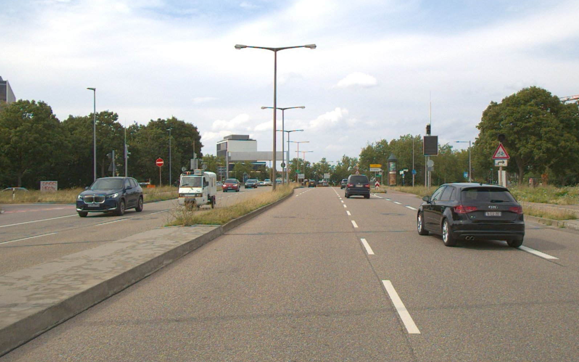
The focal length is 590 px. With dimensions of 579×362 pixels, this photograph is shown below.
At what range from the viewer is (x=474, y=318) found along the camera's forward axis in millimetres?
6460

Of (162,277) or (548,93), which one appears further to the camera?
(548,93)

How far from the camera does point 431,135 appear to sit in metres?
52.3

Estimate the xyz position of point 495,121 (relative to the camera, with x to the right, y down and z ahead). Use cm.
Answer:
(2477, -681, 6950)

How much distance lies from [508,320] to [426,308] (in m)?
0.94

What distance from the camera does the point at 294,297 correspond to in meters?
7.45

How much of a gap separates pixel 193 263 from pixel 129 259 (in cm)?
134

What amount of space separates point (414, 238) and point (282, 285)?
7379 millimetres

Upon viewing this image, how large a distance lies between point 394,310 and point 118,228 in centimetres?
1317

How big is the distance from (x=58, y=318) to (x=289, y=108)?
70.2m

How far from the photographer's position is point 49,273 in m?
7.99

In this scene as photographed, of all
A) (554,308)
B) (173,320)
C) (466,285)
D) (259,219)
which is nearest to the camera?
(173,320)

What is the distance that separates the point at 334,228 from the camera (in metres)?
17.4

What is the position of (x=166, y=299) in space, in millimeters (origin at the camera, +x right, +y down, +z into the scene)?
(-1528, 1407, 7391)

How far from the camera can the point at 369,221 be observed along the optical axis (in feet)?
67.9

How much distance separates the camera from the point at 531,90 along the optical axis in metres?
69.8

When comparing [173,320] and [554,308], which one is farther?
[554,308]

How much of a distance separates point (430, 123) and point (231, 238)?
41514 mm

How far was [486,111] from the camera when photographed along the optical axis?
7060 cm

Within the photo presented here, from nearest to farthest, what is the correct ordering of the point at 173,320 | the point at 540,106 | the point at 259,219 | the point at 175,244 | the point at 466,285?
the point at 173,320 → the point at 466,285 → the point at 175,244 → the point at 259,219 → the point at 540,106

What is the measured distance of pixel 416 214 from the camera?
82.6 ft

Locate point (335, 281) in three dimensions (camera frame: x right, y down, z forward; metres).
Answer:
(0.68, 1.42, 8.70)

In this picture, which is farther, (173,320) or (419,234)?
(419,234)
